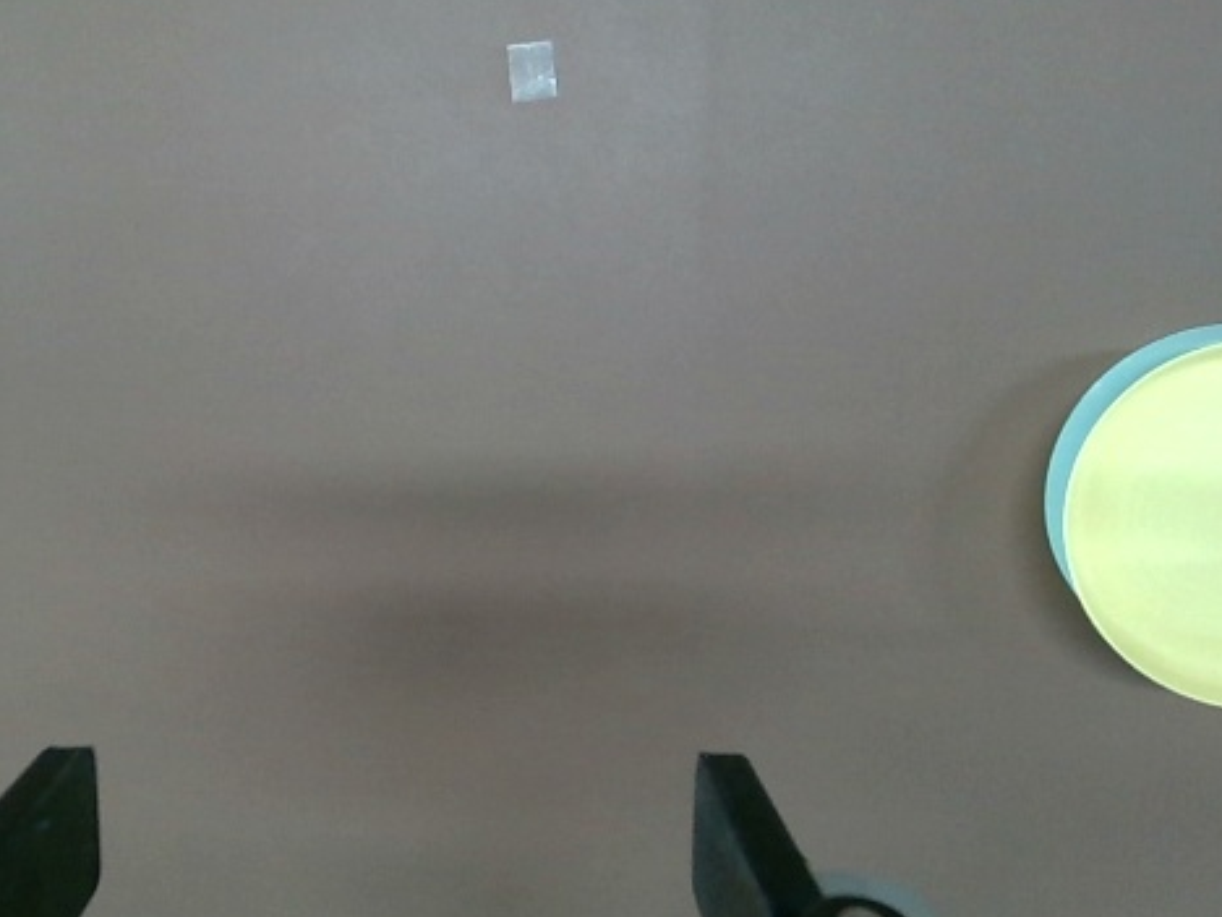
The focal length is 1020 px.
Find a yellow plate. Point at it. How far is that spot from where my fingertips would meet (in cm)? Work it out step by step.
Where the fingertips would meet: pixel (399, 775), depth ~ 16.4 cm
Yellow plate: pixel (1176, 505), depth ~ 53.0 cm
Forward = object depth - fingertip depth = 53.0 - 16.4 = 36.6 cm
Right of the fingertips ~ 38.8 cm
Down from the fingertips ~ -0.3 cm
Distance = sqrt(forward**2 + right**2 + down**2) = sqrt(36.6**2 + 38.8**2 + (-0.3)**2) = 53.3 cm
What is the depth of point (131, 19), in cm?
55.0
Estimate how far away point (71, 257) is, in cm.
57.1
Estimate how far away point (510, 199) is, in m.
0.55
